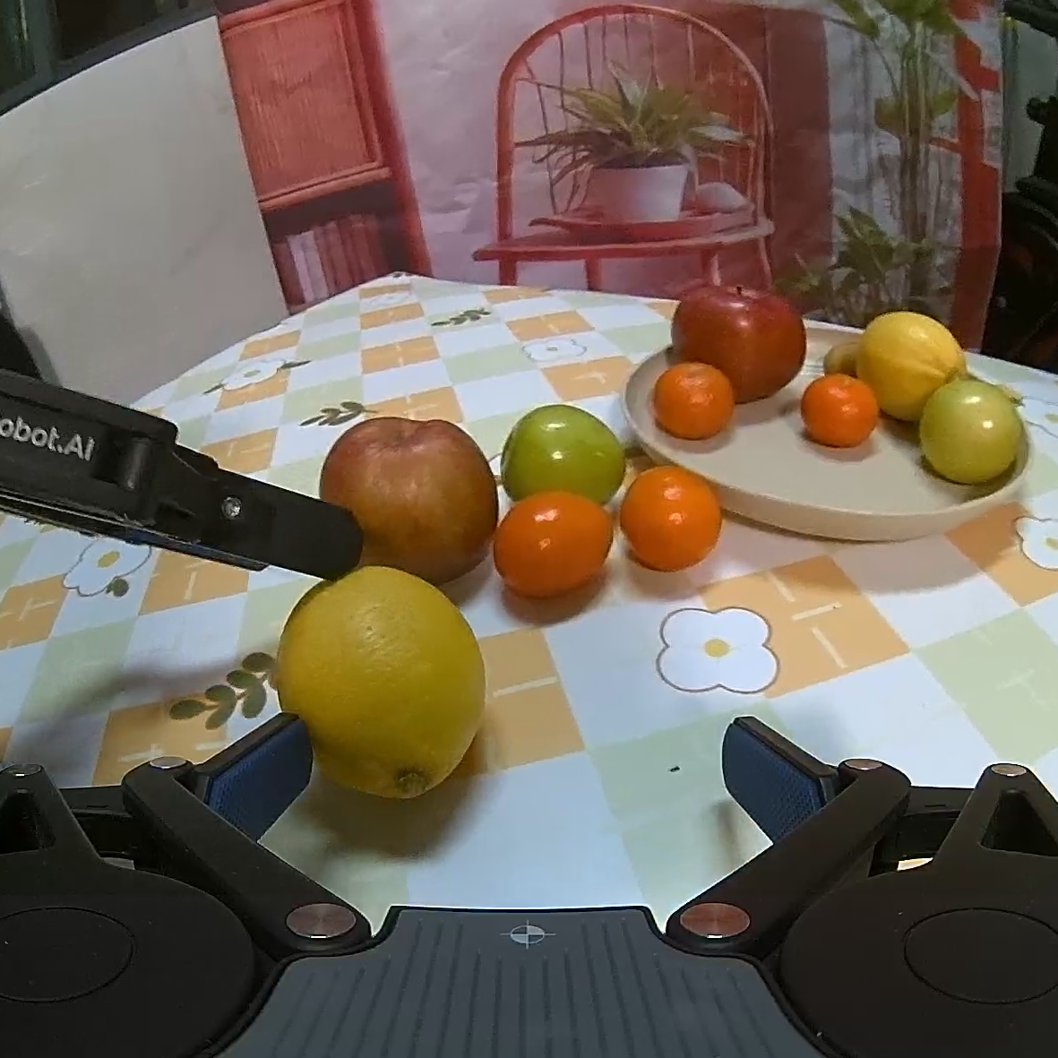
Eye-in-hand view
<question>Claim one: the orange at (672, 518) sits left of the dark red apple at (417, 485). Claim two: the orange at (672, 518) sits right of the dark red apple at (417, 485). Which claim is false, the second claim or the first claim?</question>
<answer>The first claim</answer>
<question>Suppose the image were accidentally flipped horizontally. Would the dark red apple at (417, 485) then show up to the left or right of the orange at (672, 518)?</question>
<answer>Right</answer>
